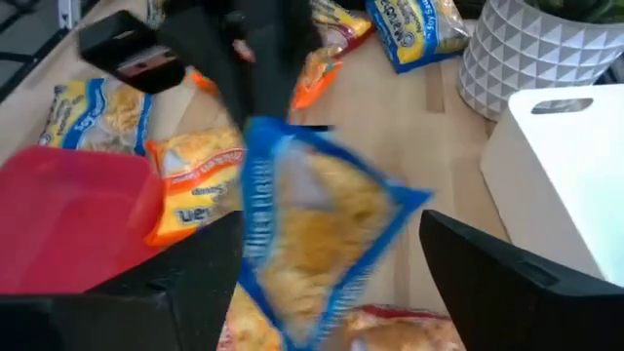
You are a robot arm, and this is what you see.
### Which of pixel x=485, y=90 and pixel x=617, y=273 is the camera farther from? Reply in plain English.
Of pixel x=485, y=90 and pixel x=617, y=273, the one with the larger depth is pixel x=485, y=90.

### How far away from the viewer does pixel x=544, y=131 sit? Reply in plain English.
The distance from the camera to pixel x=544, y=131 is 0.290 meters.

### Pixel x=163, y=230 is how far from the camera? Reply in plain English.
Pixel x=163, y=230 has a depth from the camera of 0.259 meters.

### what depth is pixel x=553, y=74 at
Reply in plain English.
Pixel x=553, y=74 has a depth from the camera of 0.294 meters.

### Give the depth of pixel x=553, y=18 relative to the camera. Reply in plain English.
Measured from the camera, pixel x=553, y=18 is 0.264 meters away.

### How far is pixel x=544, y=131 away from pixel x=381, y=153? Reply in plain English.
The 3D distance between pixel x=544, y=131 and pixel x=381, y=153 comes to 0.150 meters.

